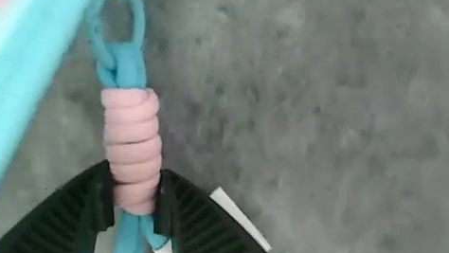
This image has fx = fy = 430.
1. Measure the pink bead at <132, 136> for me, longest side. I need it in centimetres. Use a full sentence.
Tip to tip, the pink bead at <132, 136> measures about 3.6 cm.
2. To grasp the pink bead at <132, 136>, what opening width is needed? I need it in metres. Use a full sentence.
From the image, the width of the pink bead at <132, 136> is estimated at 0.016 m.
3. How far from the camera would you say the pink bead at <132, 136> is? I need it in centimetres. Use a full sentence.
The pink bead at <132, 136> lies at roughly 11.9 cm from the camera.
